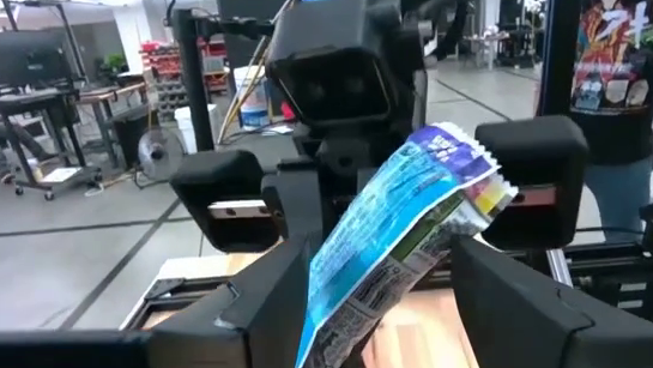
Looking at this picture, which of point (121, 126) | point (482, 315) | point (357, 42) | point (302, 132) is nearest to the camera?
point (482, 315)

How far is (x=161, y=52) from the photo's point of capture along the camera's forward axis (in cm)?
478.2

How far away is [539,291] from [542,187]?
0.102m

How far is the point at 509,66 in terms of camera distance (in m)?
5.664

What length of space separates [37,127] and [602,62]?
15.777ft

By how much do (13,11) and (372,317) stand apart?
566.1cm

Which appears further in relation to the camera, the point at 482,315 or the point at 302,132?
the point at 302,132

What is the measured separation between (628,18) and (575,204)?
1123 mm

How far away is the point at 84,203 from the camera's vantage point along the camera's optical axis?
3.772m

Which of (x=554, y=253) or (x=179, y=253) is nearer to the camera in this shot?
(x=554, y=253)

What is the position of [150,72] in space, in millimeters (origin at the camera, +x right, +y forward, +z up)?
(-2123, 4764, 1347)

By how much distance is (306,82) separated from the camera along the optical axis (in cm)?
16.0

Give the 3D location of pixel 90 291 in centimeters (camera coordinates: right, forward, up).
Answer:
(-144.1, 242.7, -66.0)

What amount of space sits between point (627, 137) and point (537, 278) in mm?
1270

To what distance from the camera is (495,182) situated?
106 millimetres

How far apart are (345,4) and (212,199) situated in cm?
11.5

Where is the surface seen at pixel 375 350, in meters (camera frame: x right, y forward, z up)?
(0.076, 0.591, -0.255)

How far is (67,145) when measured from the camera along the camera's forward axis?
13.541 feet

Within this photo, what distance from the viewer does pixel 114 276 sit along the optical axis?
2563 millimetres

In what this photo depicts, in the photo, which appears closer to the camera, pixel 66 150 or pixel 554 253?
pixel 554 253

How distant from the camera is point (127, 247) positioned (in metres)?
2.896

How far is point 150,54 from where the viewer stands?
4.792m

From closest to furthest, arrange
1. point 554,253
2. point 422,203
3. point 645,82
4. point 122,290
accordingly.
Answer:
point 422,203 → point 554,253 → point 645,82 → point 122,290
